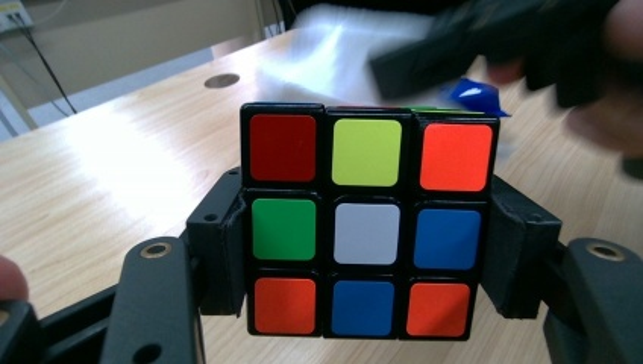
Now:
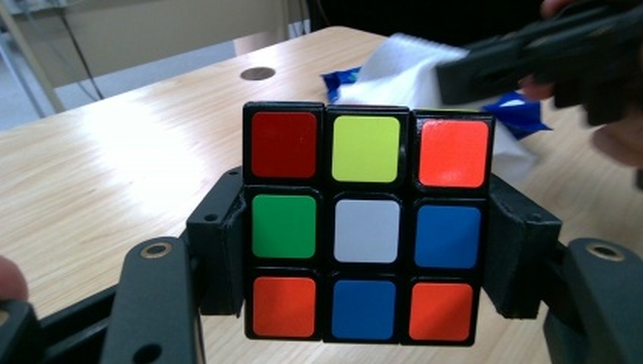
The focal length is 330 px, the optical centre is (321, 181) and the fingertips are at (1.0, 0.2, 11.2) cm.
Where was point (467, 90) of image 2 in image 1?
[409, 82]
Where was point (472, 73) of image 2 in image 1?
[412, 64]
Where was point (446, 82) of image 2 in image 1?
[381, 78]
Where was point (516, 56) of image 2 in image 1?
[458, 42]
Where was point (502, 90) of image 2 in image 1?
[447, 79]
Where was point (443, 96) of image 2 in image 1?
[382, 91]
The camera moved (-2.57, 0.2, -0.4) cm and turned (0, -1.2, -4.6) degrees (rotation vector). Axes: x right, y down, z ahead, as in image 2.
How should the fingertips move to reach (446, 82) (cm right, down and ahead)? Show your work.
Match in image 1: (381, 78)
Lens distortion: small
Without the rotation = (381, 78) rotated by (0, 1.2, 4.6) degrees = (396, 83)
Disparity in x = 396 - 446 = -50 px
Pixels from centre = 396 - 321 = 75 px
Depth = (focal length · move right - pixels from centre · move ahead) / disparity = (330 · (-2.57) - 75 · (-0.4)) / (-50) = (-848.1 - (-30)) / (-50) = -818.1 / (-50) = 16.4 cm
Right of the camera = (x - centre x) · depth / focal length = (446 - 321) · 16.4 / 330 = 6.2 cm
Down from the camera = (y - centre y) · depth / focal length = (82 - 181) · 16.4 / 330 = -4.9 cm
Offset = (right, down, depth) - fingertips = (6.2, -4.9, 16.4) - (1.0, 0.2, 11.2) = (5.2, -5.1, 5.2) cm
Between the fingers? no
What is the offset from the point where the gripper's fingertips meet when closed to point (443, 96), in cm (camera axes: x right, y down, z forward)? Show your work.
Match in image 1: (382, 91)
Lens distortion: small
Without the rotation = (382, 91) rotated by (0, 1.2, 4.6) degrees = (396, 96)
Disparity in x = 396 - 443 = -47 px
Pixels from centre = 396 - 321 = 75 px
Depth = (focal length · move right - pixels from centre · move ahead) / disparity = (330 · (-2.57) - 75 · (-0.4)) / (-47) = (-848.1 - (-30)) / (-47) = -818.1 / (-47) = 17.4 cm
Right of the camera = (x - centre x) · depth / focal length = (443 - 321) · 17.4 / 330 = 6.4 cm
Down from the camera = (y - centre y) · depth / focal length = (96 - 181) · 17.4 / 330 = -4.5 cm
Offset = (right, down, depth) - fingertips = (6.4, -4.5, 17.4) - (1.0, 0.2, 11.2) = (5.4, -4.7, 6.2) cm
Between the fingers? no
